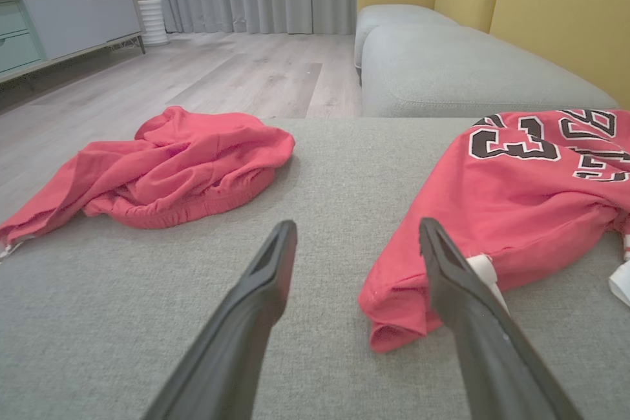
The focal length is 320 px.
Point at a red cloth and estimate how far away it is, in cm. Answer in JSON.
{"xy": [173, 176], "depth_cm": 25.6}
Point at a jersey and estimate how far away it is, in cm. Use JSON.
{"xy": [550, 178], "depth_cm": 24.9}
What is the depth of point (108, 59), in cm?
242.1
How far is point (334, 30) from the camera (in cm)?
351.3
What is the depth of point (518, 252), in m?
0.190
